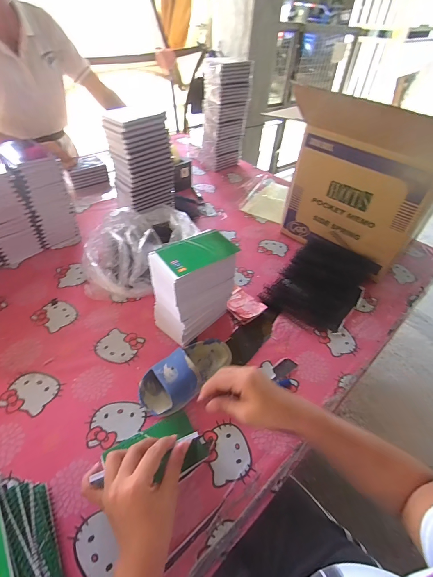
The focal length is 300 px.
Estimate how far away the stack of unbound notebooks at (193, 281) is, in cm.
57.3
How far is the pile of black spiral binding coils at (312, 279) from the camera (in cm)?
70.1
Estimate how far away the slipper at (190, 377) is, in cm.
51.0
